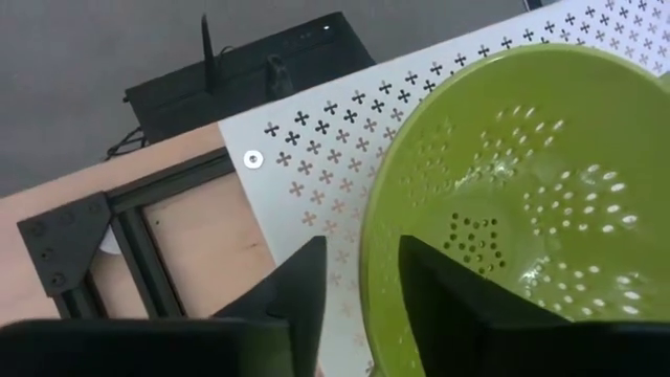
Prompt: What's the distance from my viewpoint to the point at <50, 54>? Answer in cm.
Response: Roughly 86.0 centimeters

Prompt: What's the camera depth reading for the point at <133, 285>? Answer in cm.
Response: Roughly 22.1 centimeters

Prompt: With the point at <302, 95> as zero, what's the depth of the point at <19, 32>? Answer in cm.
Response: Roughly 69.3 centimeters

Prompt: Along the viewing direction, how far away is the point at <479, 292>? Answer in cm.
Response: Roughly 6.8 centimeters

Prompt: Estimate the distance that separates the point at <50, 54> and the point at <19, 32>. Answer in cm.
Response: Roughly 9.0 centimeters

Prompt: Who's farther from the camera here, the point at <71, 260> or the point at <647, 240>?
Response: The point at <71, 260>

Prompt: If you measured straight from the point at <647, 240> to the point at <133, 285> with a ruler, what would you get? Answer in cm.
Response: Roughly 27.9 centimeters

